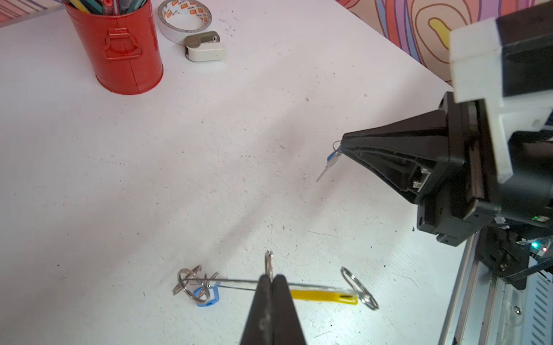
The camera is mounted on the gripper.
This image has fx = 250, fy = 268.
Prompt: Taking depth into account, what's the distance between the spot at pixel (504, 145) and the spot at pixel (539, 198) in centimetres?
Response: 5.6 centimetres

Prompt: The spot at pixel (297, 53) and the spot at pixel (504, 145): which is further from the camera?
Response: the spot at pixel (297, 53)

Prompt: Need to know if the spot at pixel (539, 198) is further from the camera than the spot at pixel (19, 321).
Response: no

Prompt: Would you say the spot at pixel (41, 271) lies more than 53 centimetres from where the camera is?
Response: no

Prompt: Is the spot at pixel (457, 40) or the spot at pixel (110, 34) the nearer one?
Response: the spot at pixel (457, 40)

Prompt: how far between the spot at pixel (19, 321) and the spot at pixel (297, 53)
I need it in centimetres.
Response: 50.5 centimetres

